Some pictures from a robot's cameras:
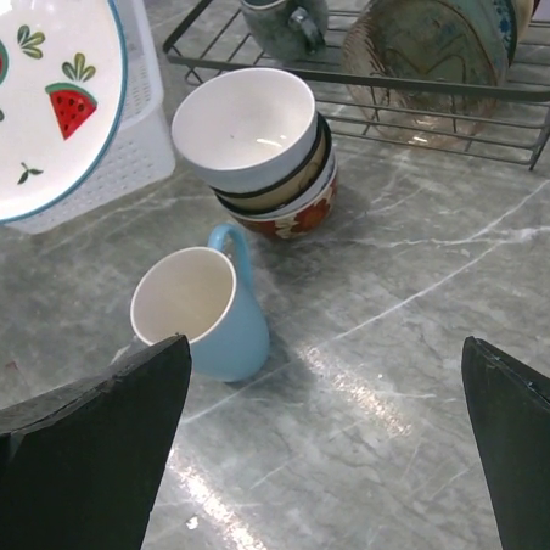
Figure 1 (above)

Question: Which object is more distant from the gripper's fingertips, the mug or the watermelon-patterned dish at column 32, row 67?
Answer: the watermelon-patterned dish

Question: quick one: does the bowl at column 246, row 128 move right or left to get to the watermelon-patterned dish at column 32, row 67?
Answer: left

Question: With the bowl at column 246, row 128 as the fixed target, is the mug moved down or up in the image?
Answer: up

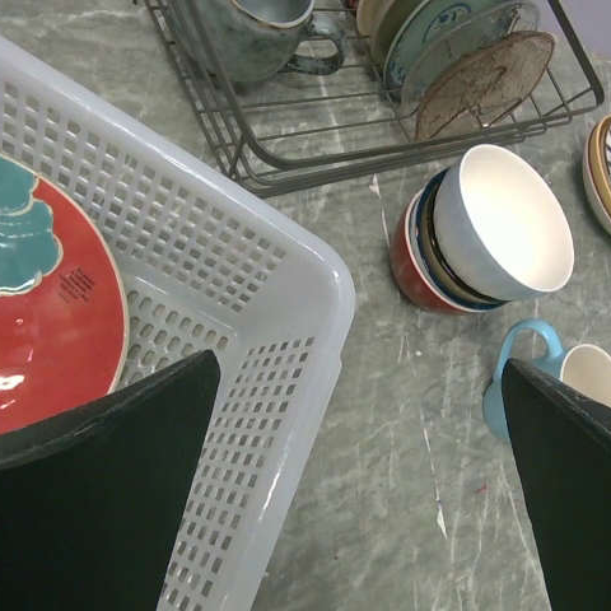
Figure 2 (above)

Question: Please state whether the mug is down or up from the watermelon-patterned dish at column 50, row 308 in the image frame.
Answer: up

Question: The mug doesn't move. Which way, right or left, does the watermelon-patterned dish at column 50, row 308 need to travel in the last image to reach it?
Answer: right

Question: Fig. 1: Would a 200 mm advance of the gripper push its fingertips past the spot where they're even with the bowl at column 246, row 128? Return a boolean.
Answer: false

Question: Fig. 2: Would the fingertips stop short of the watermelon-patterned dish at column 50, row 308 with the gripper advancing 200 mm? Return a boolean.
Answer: false

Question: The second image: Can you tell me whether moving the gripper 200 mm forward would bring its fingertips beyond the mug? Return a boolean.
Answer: false

